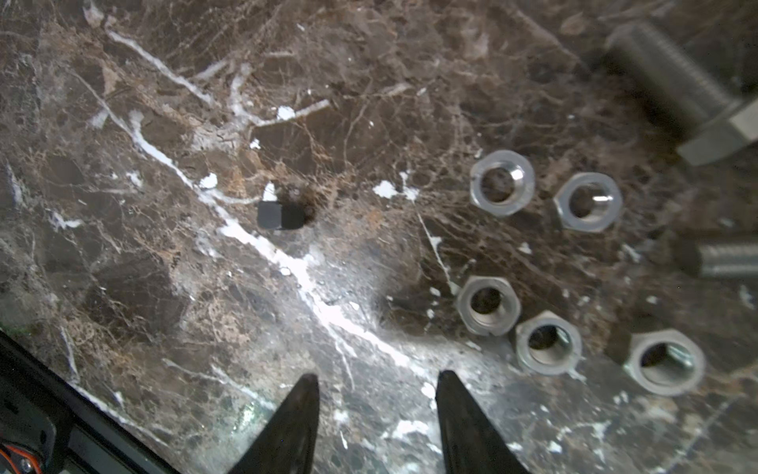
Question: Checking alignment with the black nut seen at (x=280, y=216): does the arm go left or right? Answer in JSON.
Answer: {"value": "left"}

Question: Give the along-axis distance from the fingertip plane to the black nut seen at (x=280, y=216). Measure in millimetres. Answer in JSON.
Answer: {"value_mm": 48}

